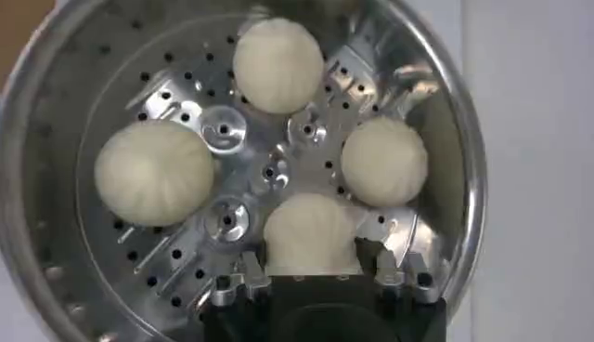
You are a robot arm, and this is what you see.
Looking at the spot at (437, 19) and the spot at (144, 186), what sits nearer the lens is the spot at (144, 186).
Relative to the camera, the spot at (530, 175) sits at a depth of 0.432 m.
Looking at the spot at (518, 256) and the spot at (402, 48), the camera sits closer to the spot at (402, 48).
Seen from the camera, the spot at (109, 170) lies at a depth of 0.185 m.
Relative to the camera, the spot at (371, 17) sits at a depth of 0.234 m.
